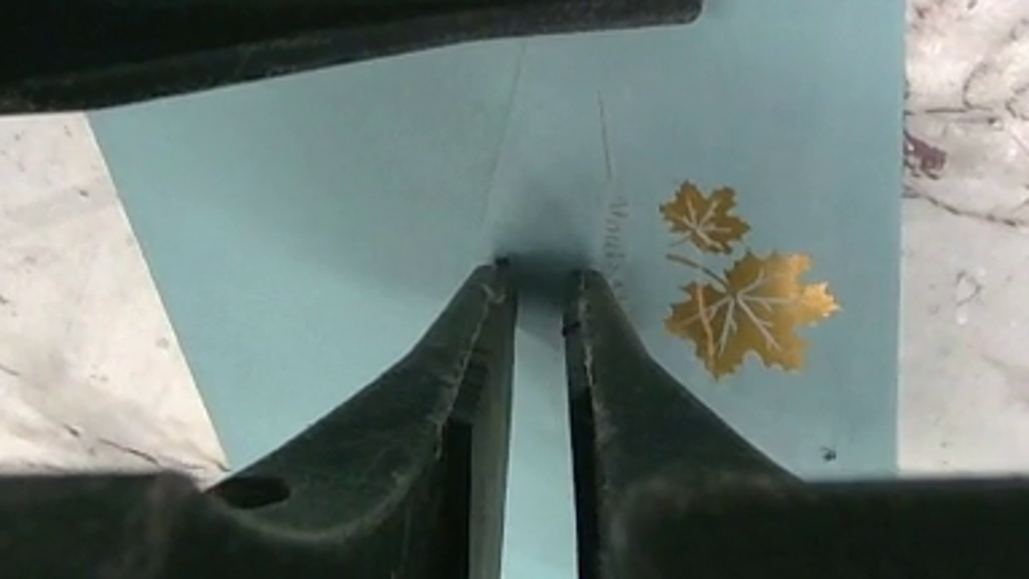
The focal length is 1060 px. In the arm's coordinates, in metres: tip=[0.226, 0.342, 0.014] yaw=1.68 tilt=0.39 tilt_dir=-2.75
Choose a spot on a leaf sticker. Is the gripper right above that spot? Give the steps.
Leaf sticker: pixel (700, 218)
Going straight down, the gripper lands at: (548, 284)
Gap right in the image: about 0.022 m
Gap up in the image: about 0.013 m
Image right, in the arm's axes = (cos(yaw), sin(yaw)) = (cos(1.68), sin(1.68)) = (-0.109, 0.994)
Image up, in the arm's axes = (-sin(yaw), cos(yaw)) = (-0.994, -0.109)
Move = gap right * image right + gap up * image up = 0.022 * (-0.109, 0.994) + 0.013 * (-0.994, -0.109) = (-0.015, 0.020) m
New position = tip + move = (0.226, 0.342) + (-0.015, 0.020) = (0.211, 0.362) m
Length of the move = sqrt((-0.015)^2 + 0.020^2) = 0.025 m
Lined up (within 0.02 m)? 0.025 >= 0.02, so no
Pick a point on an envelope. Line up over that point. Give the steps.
Envelope: pixel (714, 162)
Going straight down, the gripper lands at: (548, 284)
Gap right in the image: about 0.023 m
Gap up in the image: about 0.022 m
Image right, in the arm's axes = (cos(yaw), sin(yaw)) = (cos(1.68), sin(1.68)) = (-0.109, 0.994)
Image up, in the arm's axes = (-sin(yaw), cos(yaw)) = (-0.994, -0.109)
Move = gap right * image right + gap up * image up = 0.023 * (-0.109, 0.994) + 0.022 * (-0.994, -0.109) = (-0.024, 0.020) m
New position = tip + move = (0.226, 0.342) + (-0.024, 0.020) = (0.202, 0.362) m
Length of the move = sqrt((-0.024)^2 + 0.020^2) = 0.031 m
Already lined up (within 0.02 m)? 0.031 >= 0.02, so no
